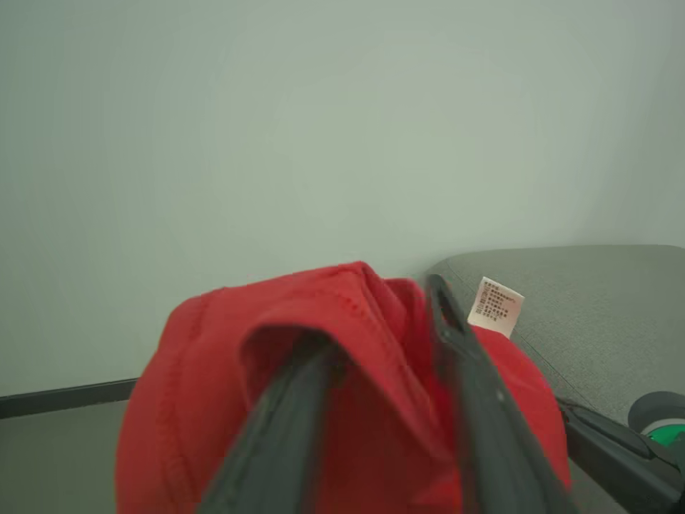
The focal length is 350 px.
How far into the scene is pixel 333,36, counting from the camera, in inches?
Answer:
20 inches
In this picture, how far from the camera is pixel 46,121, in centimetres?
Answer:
46 centimetres
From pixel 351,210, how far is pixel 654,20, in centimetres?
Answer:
76 centimetres
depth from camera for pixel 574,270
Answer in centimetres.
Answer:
67 centimetres
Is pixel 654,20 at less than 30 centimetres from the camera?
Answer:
no
